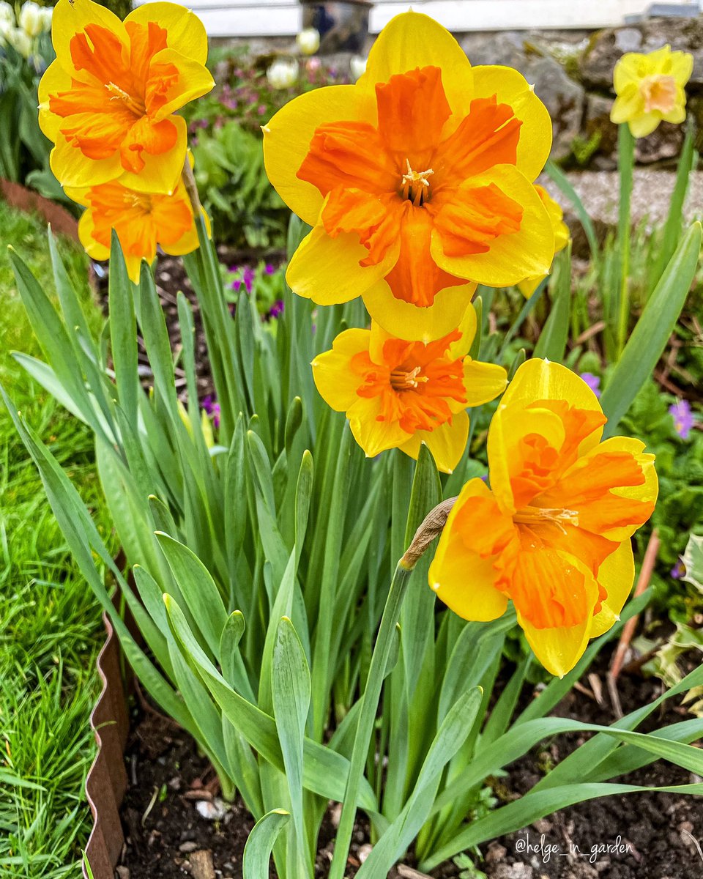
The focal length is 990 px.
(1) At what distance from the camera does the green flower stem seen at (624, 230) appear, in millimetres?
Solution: Maybe 724 millimetres.
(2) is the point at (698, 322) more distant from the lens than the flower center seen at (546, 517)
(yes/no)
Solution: Yes.
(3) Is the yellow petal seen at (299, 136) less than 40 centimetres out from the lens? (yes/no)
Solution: Yes.
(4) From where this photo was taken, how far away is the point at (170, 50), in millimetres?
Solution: Somewhere near 358 millimetres.
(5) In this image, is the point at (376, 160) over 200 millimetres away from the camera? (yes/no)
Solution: Yes.
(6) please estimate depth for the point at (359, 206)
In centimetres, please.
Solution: Depth: 29.4 centimetres.
